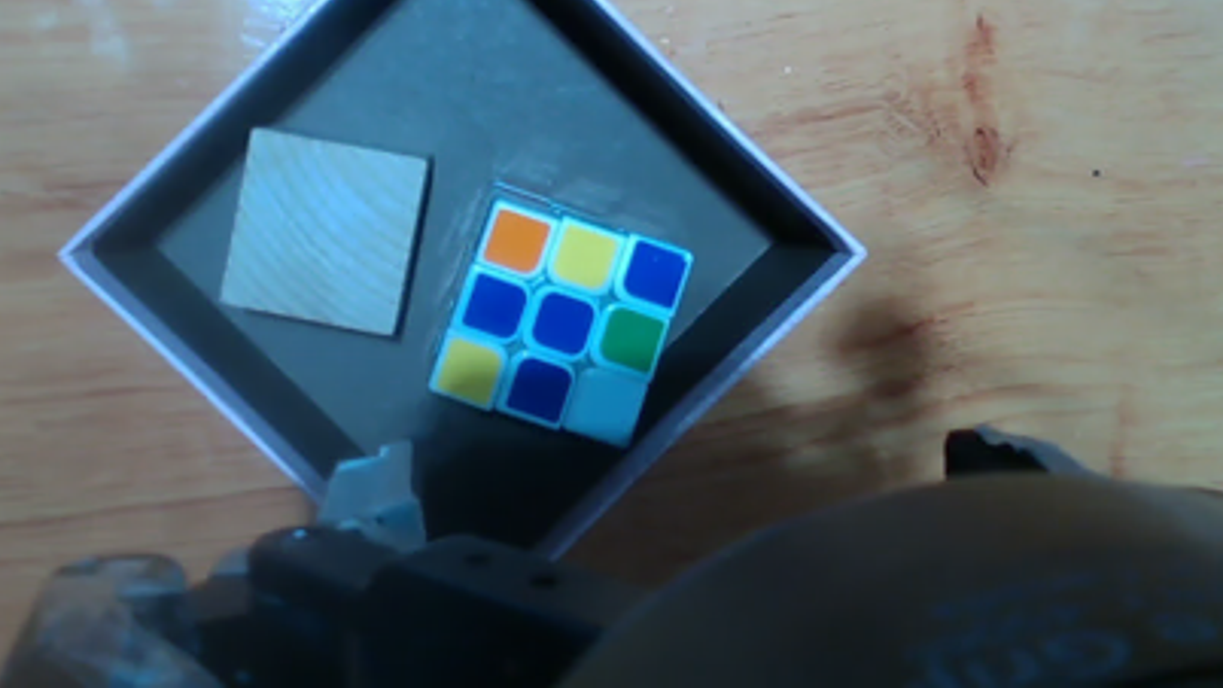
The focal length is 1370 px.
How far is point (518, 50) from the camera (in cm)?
42.3
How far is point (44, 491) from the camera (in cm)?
43.0
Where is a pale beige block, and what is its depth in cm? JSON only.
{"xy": [330, 196], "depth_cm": 37.0}
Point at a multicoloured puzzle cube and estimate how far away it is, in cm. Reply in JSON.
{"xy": [573, 287], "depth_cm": 36.2}
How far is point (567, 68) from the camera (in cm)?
42.3
